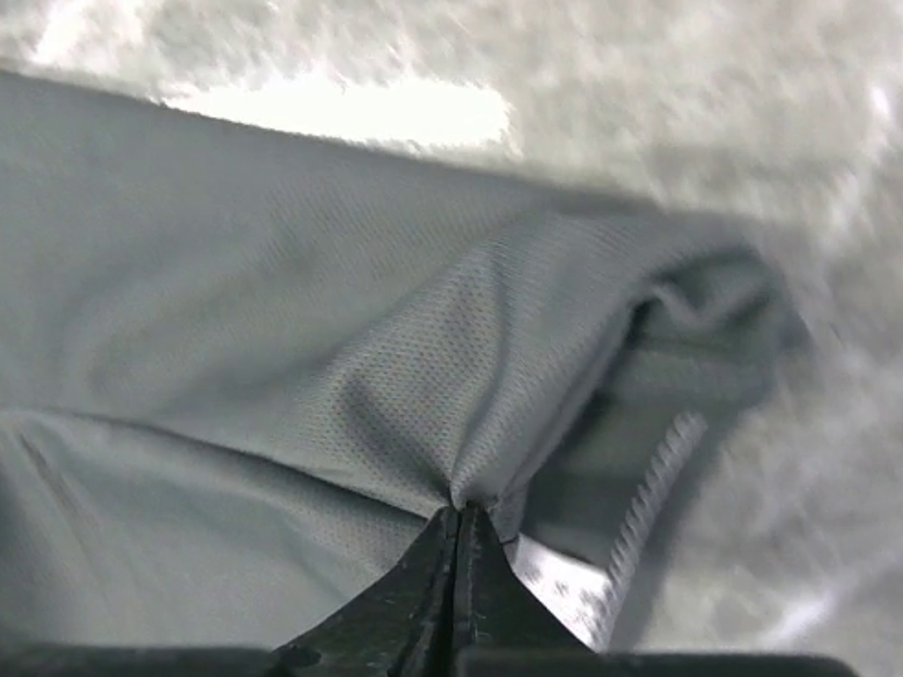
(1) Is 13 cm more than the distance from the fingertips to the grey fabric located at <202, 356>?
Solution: Yes
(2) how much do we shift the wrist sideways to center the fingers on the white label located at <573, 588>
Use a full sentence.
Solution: The lateral shift required before the jaws line up with the white label located at <573, 588> is 2.5 cm to the right.
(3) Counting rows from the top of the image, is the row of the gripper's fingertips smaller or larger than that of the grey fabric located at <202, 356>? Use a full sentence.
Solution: The row number is larger for the gripper's fingertips.
